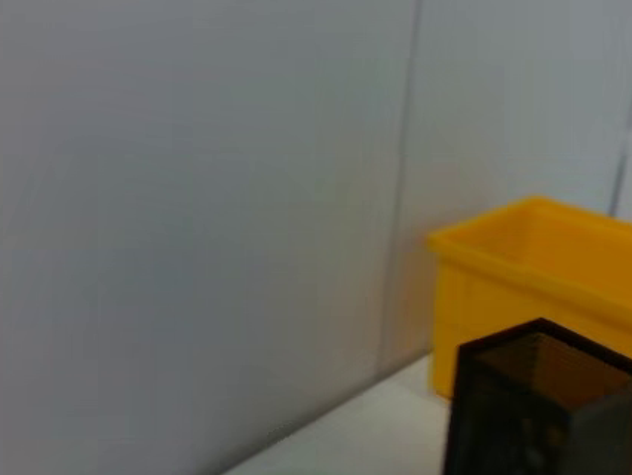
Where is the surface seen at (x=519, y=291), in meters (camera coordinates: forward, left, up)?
(0.566, -0.126, -0.033)

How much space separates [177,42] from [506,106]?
34.8 cm

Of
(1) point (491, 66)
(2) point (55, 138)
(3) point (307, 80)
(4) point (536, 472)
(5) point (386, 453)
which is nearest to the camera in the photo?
(2) point (55, 138)

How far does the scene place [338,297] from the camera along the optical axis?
594 mm

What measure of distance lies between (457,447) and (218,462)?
5.77 inches

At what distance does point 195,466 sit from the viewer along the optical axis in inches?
20.73

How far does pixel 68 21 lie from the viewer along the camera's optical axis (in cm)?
37.5

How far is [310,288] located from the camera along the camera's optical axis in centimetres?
56.7

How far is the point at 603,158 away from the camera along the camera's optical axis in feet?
2.922

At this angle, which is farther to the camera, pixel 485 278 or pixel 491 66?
pixel 491 66

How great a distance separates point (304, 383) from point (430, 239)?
4.94 inches

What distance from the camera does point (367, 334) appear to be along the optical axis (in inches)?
25.02

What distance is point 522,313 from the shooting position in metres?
0.570

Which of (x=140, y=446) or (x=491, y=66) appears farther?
(x=491, y=66)

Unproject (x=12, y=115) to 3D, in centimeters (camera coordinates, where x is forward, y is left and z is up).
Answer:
(36.7, 12.4, 5.0)

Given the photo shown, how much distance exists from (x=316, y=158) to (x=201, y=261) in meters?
0.101

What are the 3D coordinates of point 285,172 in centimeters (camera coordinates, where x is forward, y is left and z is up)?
(51.4, 1.7, 3.7)

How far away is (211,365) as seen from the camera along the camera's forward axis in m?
0.513

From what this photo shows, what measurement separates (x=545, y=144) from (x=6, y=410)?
0.520 meters

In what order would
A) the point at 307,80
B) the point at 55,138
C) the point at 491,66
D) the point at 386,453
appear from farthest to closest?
the point at 491,66, the point at 386,453, the point at 307,80, the point at 55,138

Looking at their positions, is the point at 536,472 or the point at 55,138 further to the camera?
the point at 536,472

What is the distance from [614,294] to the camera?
0.661m

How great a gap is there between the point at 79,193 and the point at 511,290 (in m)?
0.287
